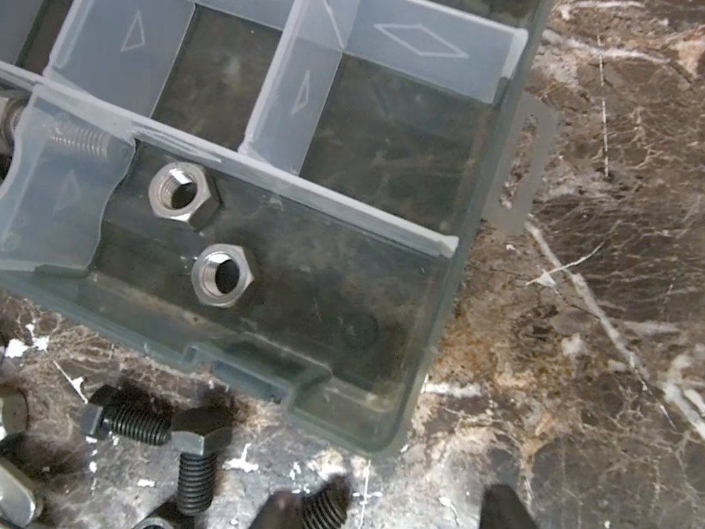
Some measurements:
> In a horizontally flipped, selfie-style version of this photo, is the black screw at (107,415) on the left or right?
right
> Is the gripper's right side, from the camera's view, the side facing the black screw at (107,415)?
no
